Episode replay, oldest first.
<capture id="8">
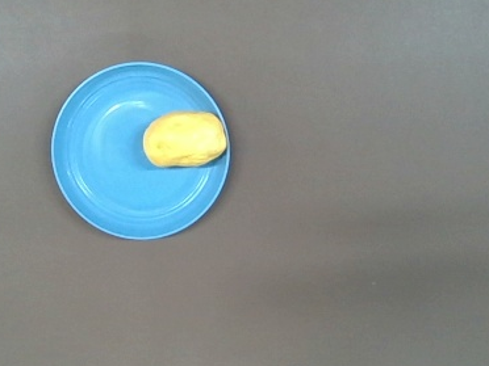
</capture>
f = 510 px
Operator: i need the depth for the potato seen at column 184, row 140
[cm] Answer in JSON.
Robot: {"value_cm": 54.6}
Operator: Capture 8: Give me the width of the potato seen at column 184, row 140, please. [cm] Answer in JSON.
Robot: {"value_cm": 6.0}
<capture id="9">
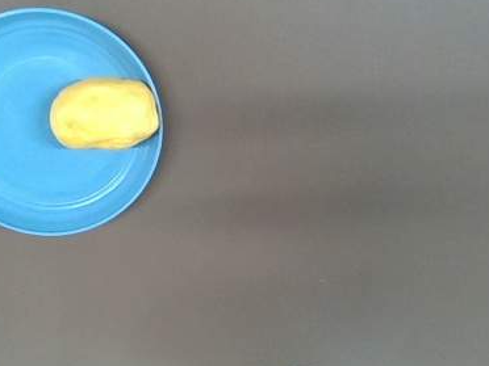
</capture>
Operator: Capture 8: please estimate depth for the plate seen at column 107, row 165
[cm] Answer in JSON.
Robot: {"value_cm": 58.8}
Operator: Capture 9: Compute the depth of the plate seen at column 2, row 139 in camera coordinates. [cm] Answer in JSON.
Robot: {"value_cm": 45.1}
